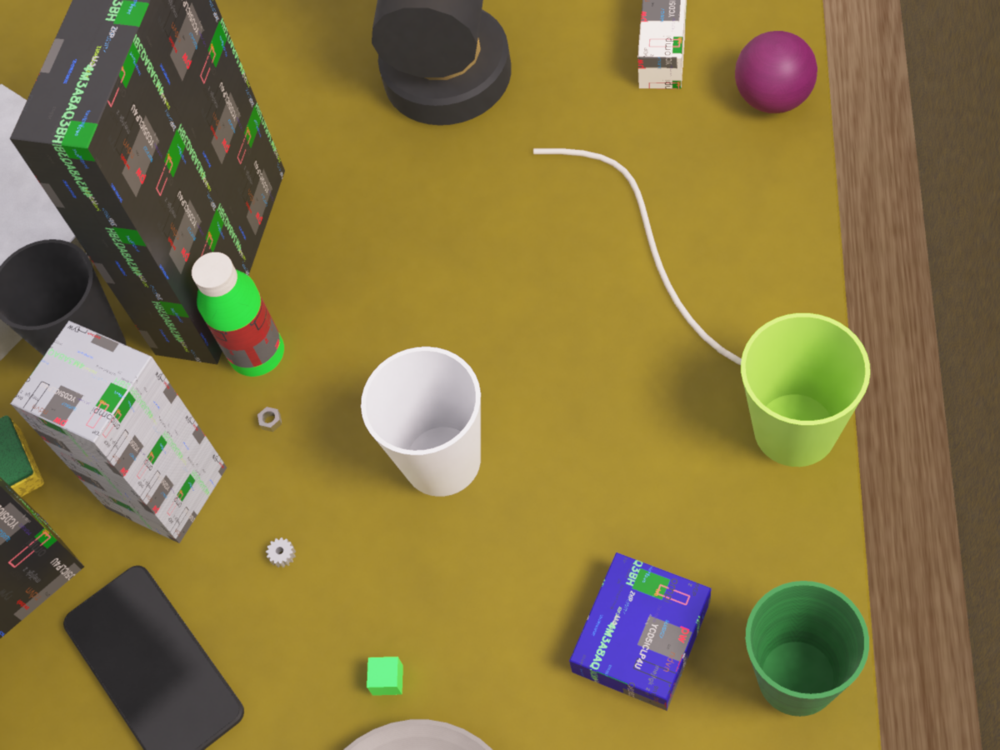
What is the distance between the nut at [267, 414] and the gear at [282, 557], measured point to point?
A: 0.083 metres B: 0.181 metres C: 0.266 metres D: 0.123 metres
D
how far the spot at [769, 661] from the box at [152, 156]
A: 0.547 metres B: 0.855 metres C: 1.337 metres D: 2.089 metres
A
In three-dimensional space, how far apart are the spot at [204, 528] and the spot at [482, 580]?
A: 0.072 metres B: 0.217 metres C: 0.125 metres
B
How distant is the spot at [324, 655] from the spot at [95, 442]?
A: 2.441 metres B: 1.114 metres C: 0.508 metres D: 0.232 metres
D
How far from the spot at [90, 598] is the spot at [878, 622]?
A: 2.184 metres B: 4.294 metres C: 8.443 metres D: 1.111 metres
D
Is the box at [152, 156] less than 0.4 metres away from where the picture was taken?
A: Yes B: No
B
